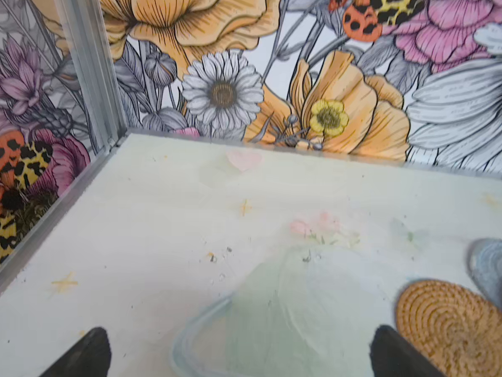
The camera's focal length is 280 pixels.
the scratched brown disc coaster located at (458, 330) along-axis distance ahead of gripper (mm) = 101
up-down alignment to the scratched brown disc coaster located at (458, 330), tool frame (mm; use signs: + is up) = -127
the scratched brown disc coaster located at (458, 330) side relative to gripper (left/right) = right
